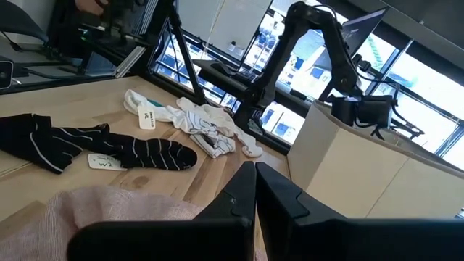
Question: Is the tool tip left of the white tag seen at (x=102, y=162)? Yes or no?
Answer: no

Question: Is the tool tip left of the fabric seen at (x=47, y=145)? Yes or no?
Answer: no

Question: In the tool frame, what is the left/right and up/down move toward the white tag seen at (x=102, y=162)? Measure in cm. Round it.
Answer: 20 centimeters to the left, then 10 centimeters down

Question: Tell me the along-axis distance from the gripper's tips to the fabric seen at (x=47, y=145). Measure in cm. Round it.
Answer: 18 centimeters

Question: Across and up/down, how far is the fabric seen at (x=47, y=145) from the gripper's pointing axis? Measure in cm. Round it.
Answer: 26 centimeters to the left, then 7 centimeters down

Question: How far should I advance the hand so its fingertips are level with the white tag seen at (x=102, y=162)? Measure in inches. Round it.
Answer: 8 inches

